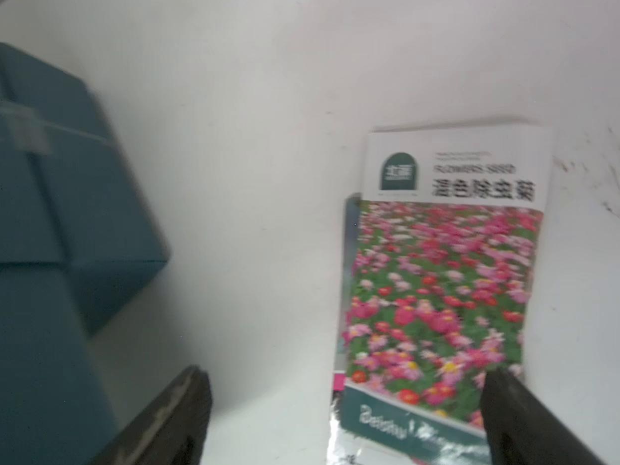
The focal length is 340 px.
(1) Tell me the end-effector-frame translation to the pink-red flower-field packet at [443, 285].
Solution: right: 6.0 cm / down: 4.1 cm / forward: 8.8 cm
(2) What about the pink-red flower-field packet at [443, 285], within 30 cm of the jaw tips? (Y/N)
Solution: Y
